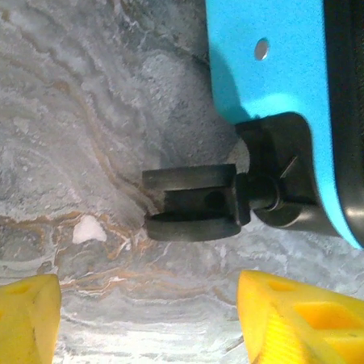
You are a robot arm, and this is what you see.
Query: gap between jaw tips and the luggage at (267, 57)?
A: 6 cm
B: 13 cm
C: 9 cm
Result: B
